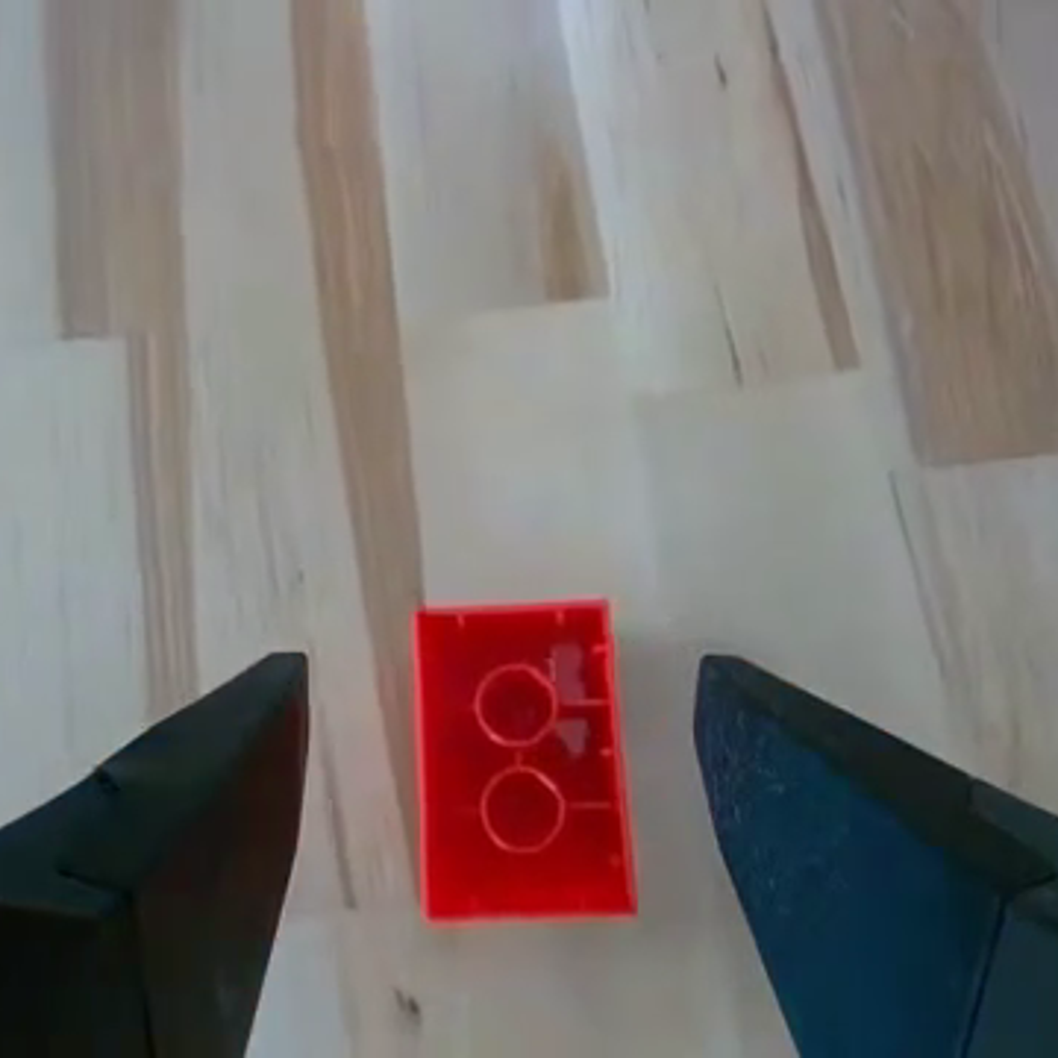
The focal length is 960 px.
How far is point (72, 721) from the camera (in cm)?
17.6
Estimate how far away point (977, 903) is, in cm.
6.3
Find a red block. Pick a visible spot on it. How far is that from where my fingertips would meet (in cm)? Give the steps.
Where the fingertips would meet: pixel (520, 705), depth ≈ 11.0 cm
Red block: pixel (527, 850), depth ≈ 14.6 cm
Ahead = object depth − fingertip depth = 14.6 − 11.0 = 3.6 cm
Right of the fingertips ≈ 0.4 cm
Down from the fingertips ≈ 2.9 cm
Total distance = √(ahead² + right² + down²) = √(3.6² + 0.4² + 2.9²) = 4.6 cm
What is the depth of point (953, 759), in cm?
16.5
